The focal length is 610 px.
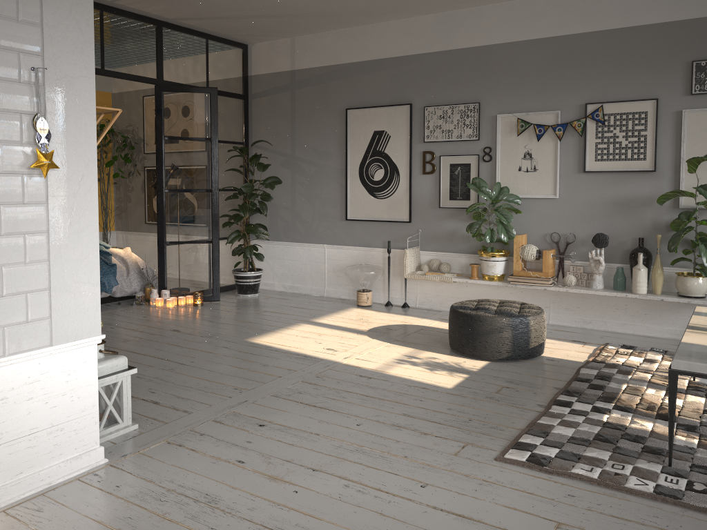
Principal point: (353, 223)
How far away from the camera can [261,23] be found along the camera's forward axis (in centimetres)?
653

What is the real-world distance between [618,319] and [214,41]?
519cm

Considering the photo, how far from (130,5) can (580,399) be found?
17.1 ft

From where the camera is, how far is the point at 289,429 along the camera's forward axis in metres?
3.19

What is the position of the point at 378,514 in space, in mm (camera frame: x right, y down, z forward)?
(98, 1128, 2366)

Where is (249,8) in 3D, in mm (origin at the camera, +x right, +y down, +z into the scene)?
(-1016, -2099, 5971)

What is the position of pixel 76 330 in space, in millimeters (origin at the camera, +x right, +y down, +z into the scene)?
(-1203, 464, 2652)

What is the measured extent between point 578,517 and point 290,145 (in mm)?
5529

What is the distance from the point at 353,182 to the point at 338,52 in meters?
1.46

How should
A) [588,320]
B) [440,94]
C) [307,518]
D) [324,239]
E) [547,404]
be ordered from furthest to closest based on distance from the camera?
[324,239]
[440,94]
[588,320]
[547,404]
[307,518]

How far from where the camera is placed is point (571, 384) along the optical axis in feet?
12.7

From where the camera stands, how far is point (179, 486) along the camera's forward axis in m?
2.59

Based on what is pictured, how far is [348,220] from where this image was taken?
680 cm

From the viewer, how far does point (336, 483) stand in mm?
2612

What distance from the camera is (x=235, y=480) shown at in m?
2.64

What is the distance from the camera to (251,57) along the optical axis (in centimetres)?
748

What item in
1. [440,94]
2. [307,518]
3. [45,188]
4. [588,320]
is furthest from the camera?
[440,94]

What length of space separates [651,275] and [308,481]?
142 inches

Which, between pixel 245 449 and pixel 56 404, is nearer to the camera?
pixel 56 404

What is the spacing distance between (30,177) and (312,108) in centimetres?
478

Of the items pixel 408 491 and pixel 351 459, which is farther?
pixel 351 459

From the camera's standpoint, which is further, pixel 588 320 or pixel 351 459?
pixel 588 320

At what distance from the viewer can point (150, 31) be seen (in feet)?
20.7
